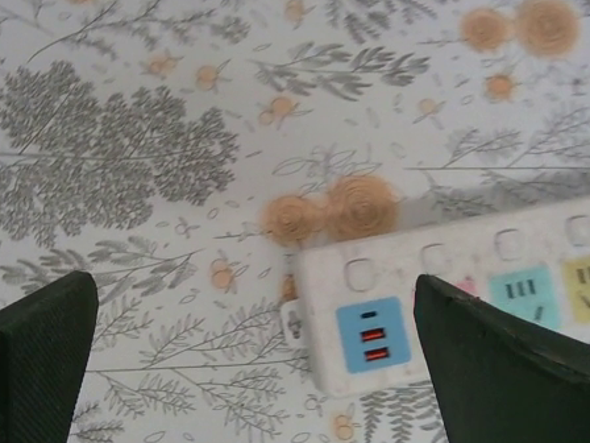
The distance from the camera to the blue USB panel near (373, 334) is 27.1 cm.
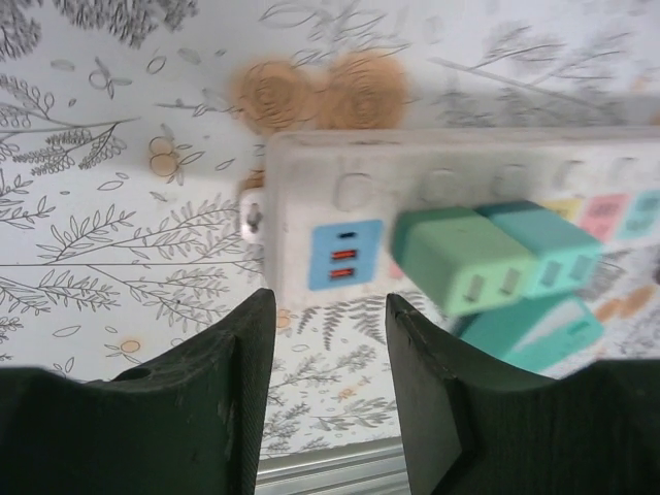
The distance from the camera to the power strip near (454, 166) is 18.0 cm.
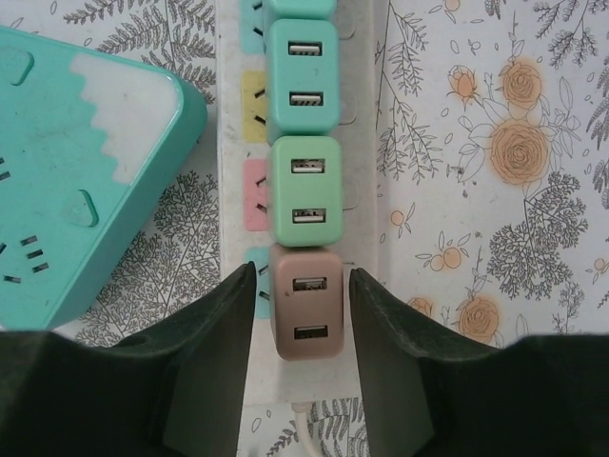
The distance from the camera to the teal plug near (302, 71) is 13.3 cm.
